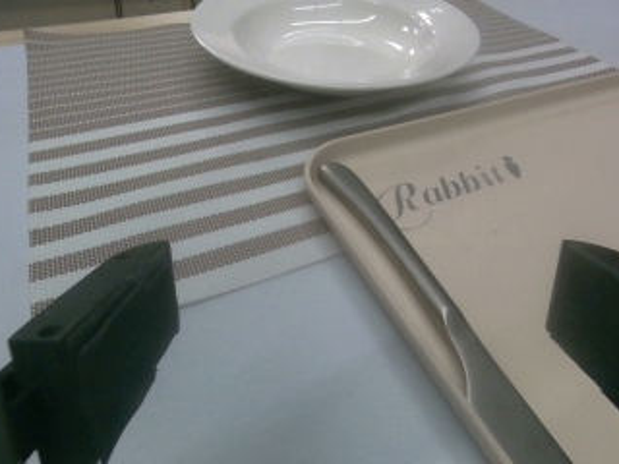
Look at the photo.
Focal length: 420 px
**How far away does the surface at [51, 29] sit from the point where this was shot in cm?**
35.3 centimeters

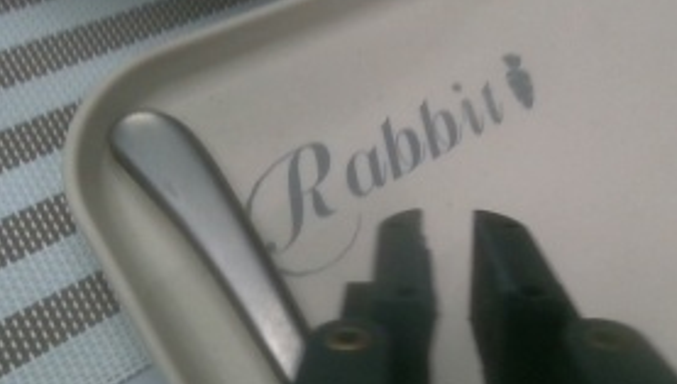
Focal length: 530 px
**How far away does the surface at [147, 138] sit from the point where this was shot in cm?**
13.8 centimeters

